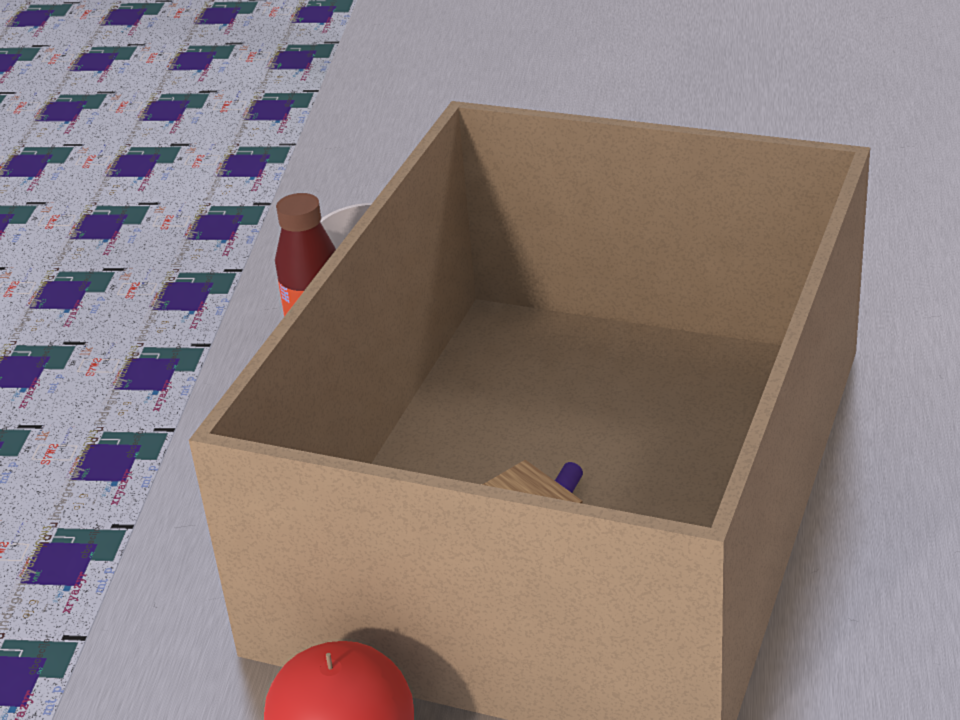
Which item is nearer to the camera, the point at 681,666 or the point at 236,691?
the point at 681,666

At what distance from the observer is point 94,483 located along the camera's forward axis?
2180 mm

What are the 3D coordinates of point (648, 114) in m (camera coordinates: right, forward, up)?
(0.152, 1.547, 0.222)

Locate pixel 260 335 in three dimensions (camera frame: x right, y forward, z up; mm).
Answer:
(-168, 1312, 19)

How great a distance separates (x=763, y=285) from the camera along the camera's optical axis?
1.223 meters

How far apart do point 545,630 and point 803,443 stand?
0.228 m

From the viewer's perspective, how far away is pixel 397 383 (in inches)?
47.13

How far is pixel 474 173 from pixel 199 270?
1.375 metres

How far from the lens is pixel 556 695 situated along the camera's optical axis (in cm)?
95.6

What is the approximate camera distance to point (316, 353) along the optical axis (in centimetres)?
106.1

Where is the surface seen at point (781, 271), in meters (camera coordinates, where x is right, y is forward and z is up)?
(0.213, 1.210, 0.063)

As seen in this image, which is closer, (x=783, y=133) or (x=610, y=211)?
(x=610, y=211)

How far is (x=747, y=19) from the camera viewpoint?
1687 millimetres

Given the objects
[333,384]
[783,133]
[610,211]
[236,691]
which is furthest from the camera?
[783,133]

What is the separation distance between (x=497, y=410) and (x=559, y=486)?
0.164 metres

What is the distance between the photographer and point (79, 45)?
10.592 ft

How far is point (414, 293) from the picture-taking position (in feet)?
3.941

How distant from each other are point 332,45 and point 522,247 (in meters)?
1.956

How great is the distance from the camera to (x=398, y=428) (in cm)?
120.3

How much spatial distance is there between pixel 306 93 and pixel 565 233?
1821 millimetres

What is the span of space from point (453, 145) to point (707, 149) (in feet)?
0.603

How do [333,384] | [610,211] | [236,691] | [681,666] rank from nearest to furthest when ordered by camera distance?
[681,666] < [236,691] < [333,384] < [610,211]
